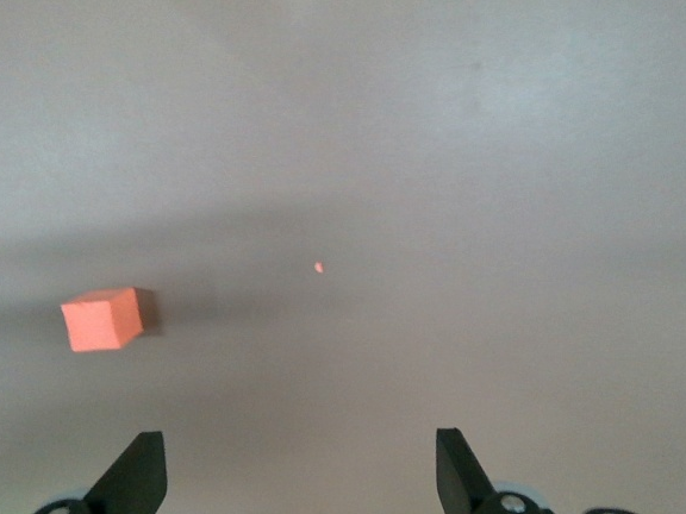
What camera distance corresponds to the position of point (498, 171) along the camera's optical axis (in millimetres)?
522

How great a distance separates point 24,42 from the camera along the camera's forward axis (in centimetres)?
52.8

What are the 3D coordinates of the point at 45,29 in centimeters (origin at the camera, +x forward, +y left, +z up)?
(52.3, 34.2, 26.3)

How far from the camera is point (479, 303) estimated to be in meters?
0.558

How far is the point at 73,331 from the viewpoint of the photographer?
20.63 inches

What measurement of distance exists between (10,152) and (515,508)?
2.194ft

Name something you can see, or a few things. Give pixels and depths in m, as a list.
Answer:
- tiny orange crumb (319, 267): 0.564 m
- orange block (101, 319): 0.520 m

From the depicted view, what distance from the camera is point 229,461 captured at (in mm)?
640

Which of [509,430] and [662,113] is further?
[509,430]

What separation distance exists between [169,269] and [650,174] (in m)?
0.571

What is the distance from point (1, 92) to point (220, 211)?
298 mm

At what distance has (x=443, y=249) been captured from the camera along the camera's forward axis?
1.795 ft

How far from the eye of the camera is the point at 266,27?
0.507 m

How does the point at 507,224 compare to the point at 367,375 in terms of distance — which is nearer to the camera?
the point at 507,224

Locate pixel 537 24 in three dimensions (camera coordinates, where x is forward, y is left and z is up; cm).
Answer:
(48.5, -20.2, 24.1)

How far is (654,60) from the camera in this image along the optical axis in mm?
484

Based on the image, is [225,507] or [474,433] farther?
[225,507]

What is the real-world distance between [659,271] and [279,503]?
1.897 ft
